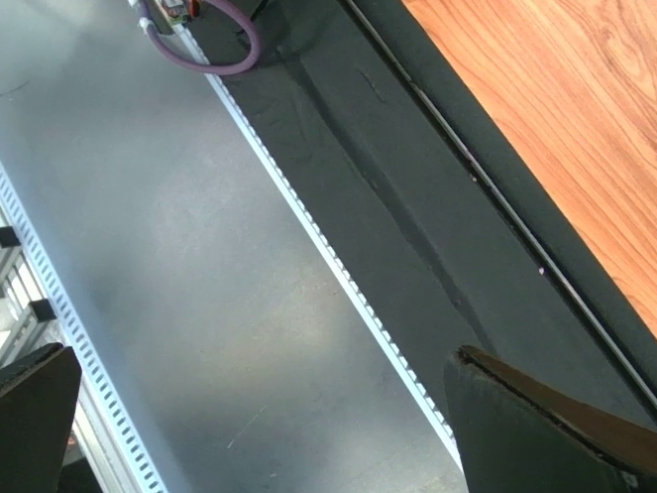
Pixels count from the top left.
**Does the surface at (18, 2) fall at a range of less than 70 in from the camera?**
yep

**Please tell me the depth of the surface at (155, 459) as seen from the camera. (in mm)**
660

